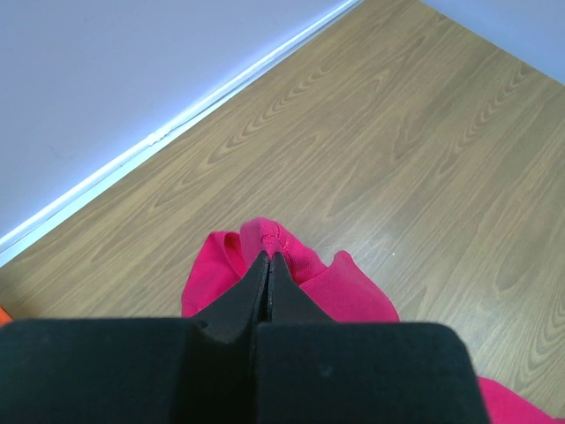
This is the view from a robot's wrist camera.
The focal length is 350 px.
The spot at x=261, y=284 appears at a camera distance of 0.105 m.
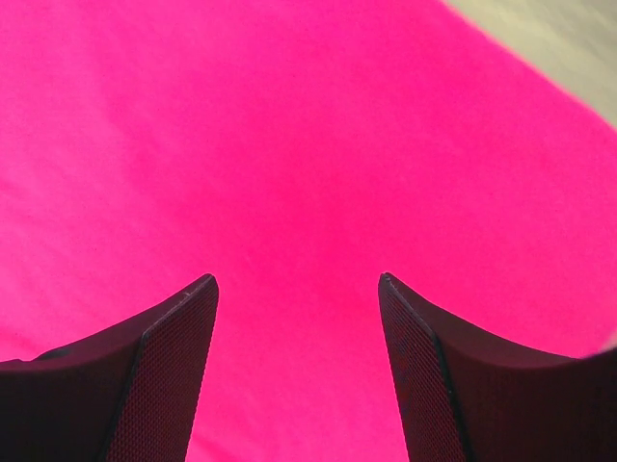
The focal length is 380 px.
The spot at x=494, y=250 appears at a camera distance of 0.236 m.
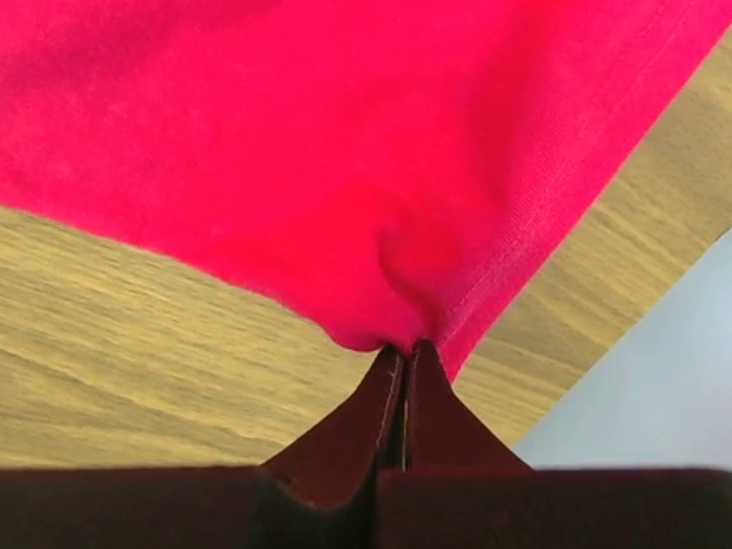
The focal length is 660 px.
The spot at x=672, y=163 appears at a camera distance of 0.165 m.
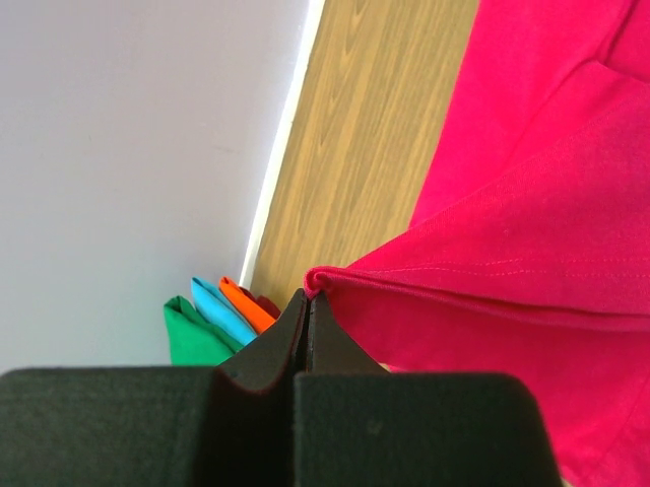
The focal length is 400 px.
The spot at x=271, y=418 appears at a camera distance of 0.048 m.
